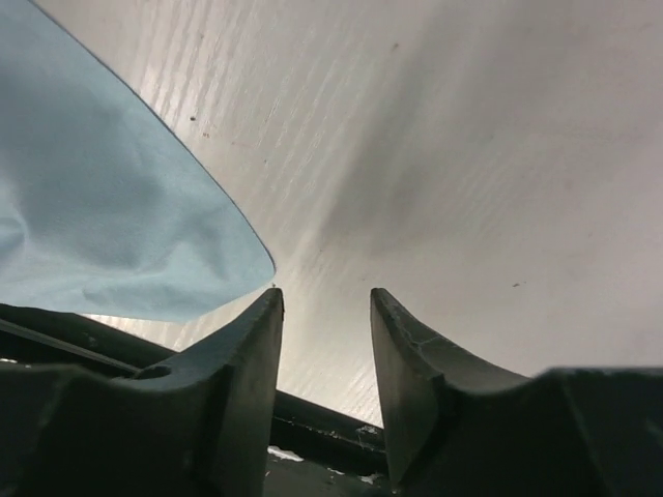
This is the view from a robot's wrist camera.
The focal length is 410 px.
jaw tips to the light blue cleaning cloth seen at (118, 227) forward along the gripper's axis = 0.029 metres
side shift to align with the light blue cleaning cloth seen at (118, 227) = 0.085 metres to the left
